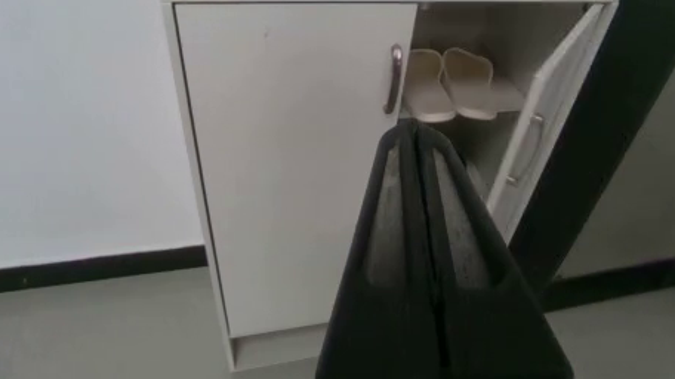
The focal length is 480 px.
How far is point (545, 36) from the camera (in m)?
0.56
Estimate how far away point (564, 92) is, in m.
0.53
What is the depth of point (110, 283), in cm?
84.8
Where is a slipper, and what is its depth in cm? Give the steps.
Location: (467, 67)
Endpoints: (444, 86), (490, 81)
Apparent size = √((490 − 444)² + (86 − 81)²) = 46 px
Actual size ≈ 6.1 cm
Distance from the camera = focal length × actual size ÷ apparent size = 480 × 6.1 ÷ 46 = 63.7 cm
